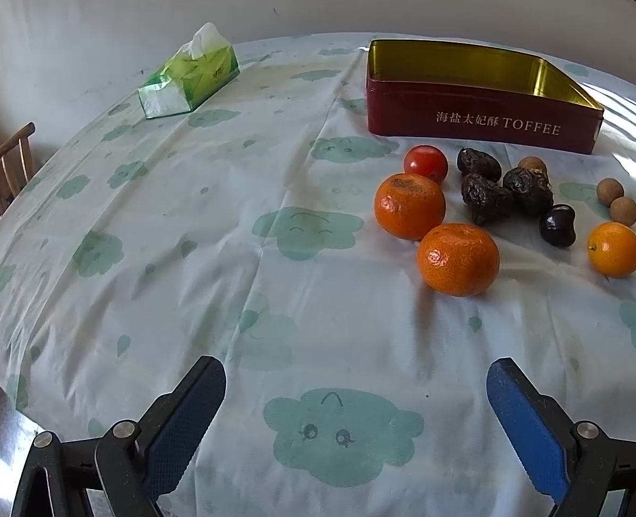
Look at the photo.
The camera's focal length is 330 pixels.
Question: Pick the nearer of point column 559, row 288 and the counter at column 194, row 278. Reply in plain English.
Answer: Pretty sure it's point column 559, row 288.

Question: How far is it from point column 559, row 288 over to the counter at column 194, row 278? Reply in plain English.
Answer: Around 218 mm.

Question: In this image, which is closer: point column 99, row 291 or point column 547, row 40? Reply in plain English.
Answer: Point column 99, row 291 is closest.

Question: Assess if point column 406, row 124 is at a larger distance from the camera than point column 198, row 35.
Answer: No

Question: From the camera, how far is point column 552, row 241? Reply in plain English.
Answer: I'd estimate 167 mm.

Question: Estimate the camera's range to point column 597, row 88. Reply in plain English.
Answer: Estimated at 363 mm.

